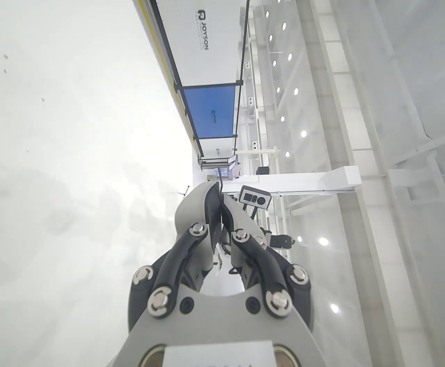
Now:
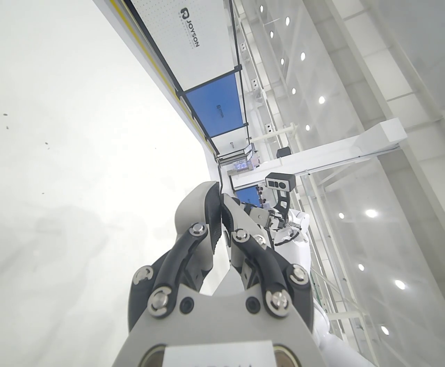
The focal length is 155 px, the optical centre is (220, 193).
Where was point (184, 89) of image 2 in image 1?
[183, 84]
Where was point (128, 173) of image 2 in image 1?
[117, 152]
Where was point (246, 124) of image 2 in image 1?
[235, 136]
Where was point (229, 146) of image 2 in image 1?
[215, 152]
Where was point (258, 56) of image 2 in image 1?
[259, 77]
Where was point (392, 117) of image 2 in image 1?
[354, 164]
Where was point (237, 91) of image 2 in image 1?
[233, 103]
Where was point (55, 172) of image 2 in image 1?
[47, 130]
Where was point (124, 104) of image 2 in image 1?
[129, 82]
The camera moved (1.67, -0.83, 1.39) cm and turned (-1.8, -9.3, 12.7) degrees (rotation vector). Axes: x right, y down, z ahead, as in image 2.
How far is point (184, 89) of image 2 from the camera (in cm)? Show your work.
Match in image 1: (183, 84)
Lens distortion: small
Corrected for the turn = (183, 84) rotated by (1.8, 9.3, -12.7) degrees = (185, 89)
Shift in x = 185 - 184 = 1 px, too small to triangulate
Depth ≈ 214.3 cm
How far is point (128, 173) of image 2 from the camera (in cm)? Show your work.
Match in image 1: (117, 152)
Lens distortion: small
Corrected for the turn = (117, 152) rotated by (1.8, 9.3, -12.7) degrees = (143, 170)
Shift in x = 143 - 128 = 15 px
Pixels from centre = 143 - 220 = -77 px
Depth = (focal length × move right - pixels from centre × move ahead) / shift = (155 × 1.67 - (-77) × 1.39) / 15 = (258.85 - (-107.03)) / 15 = 365.88 / 15 = 24.4 cm
